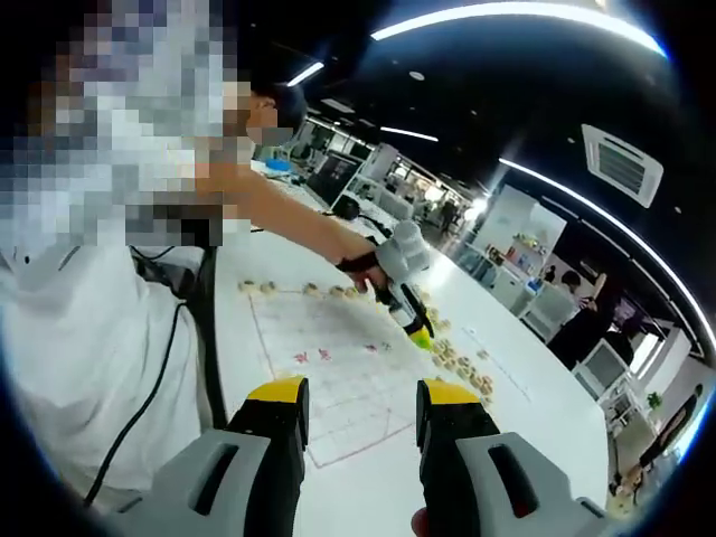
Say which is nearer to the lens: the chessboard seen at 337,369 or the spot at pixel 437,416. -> The spot at pixel 437,416.
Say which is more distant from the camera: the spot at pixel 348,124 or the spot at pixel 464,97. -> The spot at pixel 348,124.
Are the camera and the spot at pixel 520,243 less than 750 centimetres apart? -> Yes.
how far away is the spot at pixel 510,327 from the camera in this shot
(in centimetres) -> 79.2 centimetres.
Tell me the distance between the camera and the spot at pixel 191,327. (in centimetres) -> 27.1 centimetres.
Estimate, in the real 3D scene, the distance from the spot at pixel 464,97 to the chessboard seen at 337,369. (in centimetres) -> 353.6 centimetres.
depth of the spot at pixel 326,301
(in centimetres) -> 42.5 centimetres.
